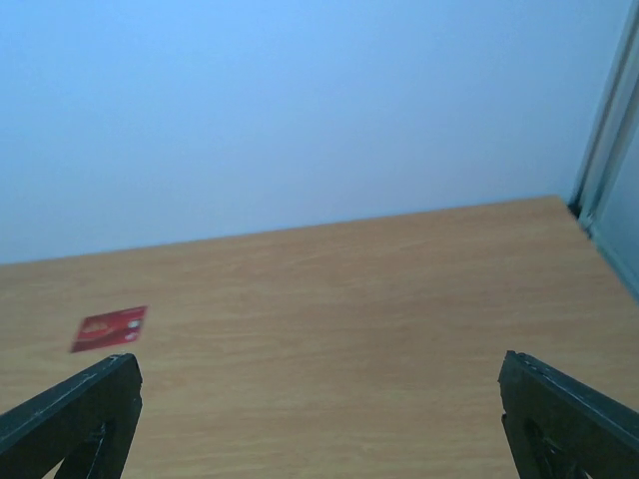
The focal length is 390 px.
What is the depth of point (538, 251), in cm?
44.1
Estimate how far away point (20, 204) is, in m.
0.55
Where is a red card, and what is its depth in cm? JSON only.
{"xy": [114, 328], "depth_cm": 47.3}
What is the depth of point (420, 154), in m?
0.48
